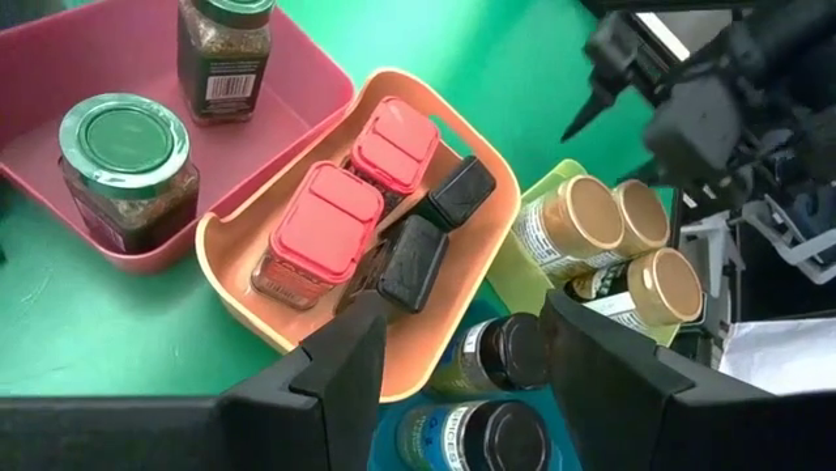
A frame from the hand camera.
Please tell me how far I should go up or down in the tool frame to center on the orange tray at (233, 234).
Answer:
Down by 2.9 cm.
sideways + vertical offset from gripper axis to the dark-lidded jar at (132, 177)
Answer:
Left by 12.9 cm, then up by 2.1 cm.
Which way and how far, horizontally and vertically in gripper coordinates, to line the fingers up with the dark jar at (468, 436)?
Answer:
Right by 1.3 cm, then down by 11.2 cm.
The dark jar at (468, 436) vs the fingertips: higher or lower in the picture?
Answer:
Lower.
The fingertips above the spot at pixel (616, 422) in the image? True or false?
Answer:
True.
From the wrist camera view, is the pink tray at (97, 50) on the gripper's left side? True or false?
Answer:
True.
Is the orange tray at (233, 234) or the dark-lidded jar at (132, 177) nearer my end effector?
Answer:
The dark-lidded jar.
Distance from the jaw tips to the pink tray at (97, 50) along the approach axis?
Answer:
About 17.5 cm.
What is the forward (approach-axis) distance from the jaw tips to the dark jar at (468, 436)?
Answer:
About 7.1 cm.
